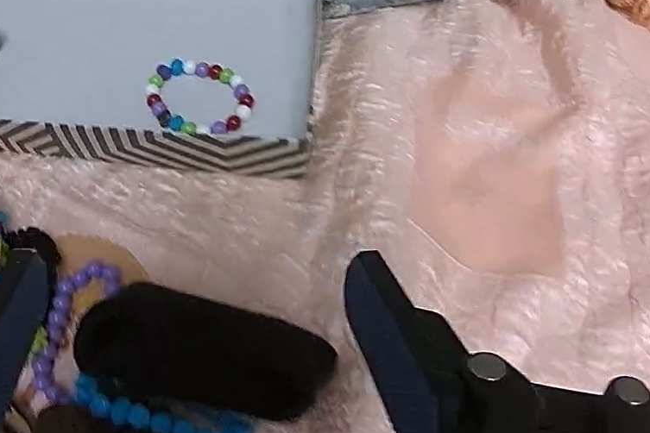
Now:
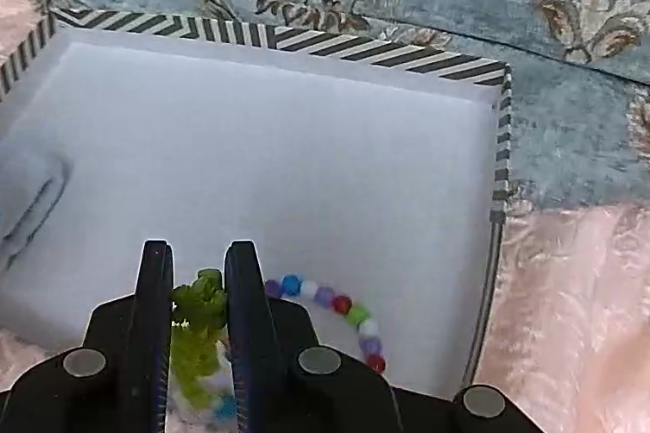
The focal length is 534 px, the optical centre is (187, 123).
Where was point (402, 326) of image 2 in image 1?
[262, 80]
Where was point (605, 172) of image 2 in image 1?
out of view
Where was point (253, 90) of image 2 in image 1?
out of view
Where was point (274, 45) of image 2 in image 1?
out of view
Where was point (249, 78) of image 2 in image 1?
out of view
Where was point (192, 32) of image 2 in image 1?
out of view
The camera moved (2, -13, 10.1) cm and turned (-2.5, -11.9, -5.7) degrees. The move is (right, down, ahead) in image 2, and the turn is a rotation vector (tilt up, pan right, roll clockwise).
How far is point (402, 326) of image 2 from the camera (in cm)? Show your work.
Same point in image 1: (262, 80)
Lens distortion: too large to triangulate
Depth by eye: about 22.3 cm
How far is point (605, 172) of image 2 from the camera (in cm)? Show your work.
Same point in image 1: out of view, so can't triangulate
Depth by eye: about 22.7 cm
